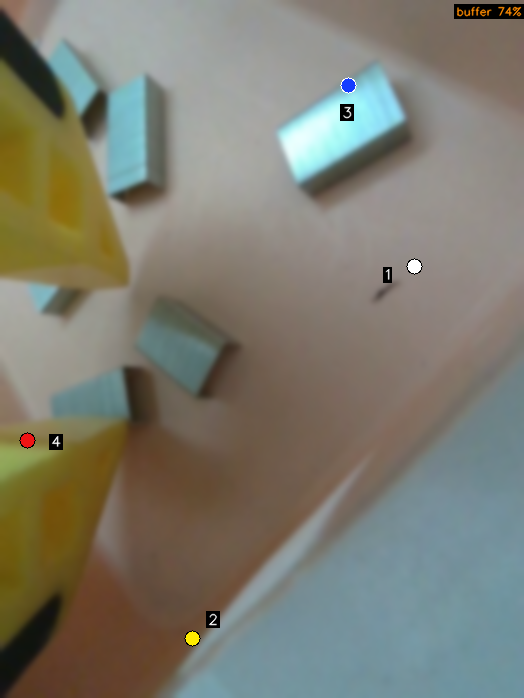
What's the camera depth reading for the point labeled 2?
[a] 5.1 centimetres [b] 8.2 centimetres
[b]
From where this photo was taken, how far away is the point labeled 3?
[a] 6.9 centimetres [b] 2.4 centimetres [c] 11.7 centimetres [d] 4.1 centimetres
[a]
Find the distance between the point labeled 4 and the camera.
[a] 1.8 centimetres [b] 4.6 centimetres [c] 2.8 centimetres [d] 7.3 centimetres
[d]
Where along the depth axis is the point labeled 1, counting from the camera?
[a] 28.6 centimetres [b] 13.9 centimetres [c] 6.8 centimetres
[c]
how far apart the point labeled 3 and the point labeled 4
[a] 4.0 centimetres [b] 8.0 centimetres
[b]
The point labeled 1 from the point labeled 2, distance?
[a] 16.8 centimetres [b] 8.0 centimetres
[b]
